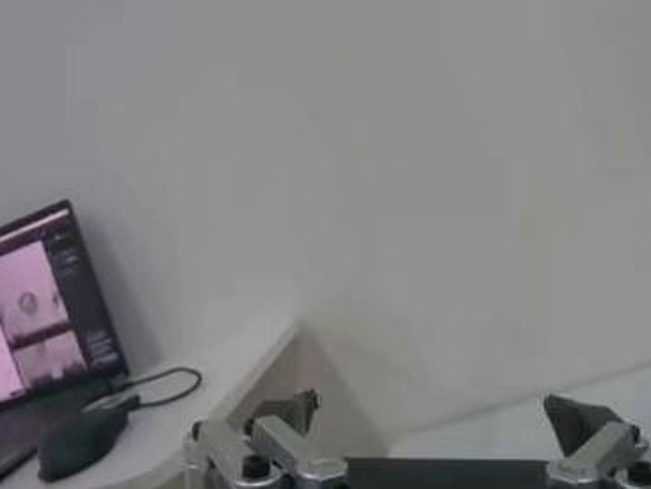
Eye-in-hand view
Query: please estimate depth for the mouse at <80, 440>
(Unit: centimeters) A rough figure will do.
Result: It's 52 centimeters away.
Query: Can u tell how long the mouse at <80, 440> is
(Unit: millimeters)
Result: I'd say 97 millimeters.
